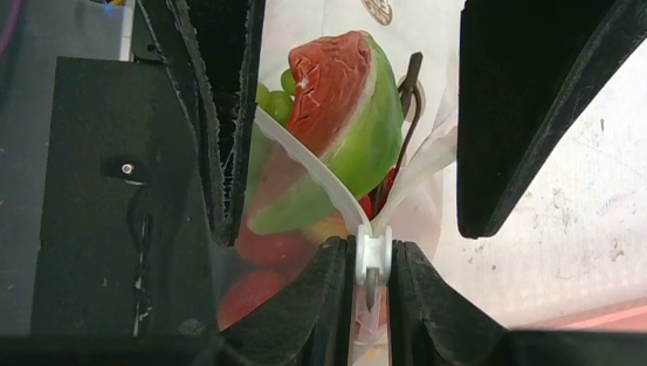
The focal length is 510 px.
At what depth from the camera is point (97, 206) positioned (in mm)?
399

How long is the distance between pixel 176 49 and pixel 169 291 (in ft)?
0.990

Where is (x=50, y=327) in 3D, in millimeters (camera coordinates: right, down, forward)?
(-193, 104, 382)

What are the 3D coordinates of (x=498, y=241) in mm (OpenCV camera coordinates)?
(156, 52, 437)

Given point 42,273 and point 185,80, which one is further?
point 42,273

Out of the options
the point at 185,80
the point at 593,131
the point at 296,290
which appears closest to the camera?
the point at 296,290

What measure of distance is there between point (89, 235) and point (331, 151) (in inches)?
10.35

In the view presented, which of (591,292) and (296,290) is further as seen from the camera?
(591,292)

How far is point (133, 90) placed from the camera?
417 mm

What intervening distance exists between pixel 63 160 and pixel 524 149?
0.367 meters

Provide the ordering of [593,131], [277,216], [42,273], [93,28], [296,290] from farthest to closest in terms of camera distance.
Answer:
[593,131], [93,28], [42,273], [277,216], [296,290]

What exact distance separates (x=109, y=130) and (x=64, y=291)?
12.3 cm

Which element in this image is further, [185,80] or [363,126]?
[363,126]

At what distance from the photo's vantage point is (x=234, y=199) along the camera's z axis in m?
0.121

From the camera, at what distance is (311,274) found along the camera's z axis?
11.1 centimetres

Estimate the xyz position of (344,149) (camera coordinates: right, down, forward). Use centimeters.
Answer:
(0.9, -1.4, 20.9)

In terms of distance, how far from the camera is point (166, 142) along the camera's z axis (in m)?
0.413

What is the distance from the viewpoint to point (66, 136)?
405mm

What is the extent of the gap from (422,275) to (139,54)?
1.227ft

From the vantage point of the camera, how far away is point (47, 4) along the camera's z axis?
42.5 centimetres

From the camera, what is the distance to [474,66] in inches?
5.96

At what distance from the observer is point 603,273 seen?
0.444m

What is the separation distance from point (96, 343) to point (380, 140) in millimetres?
191
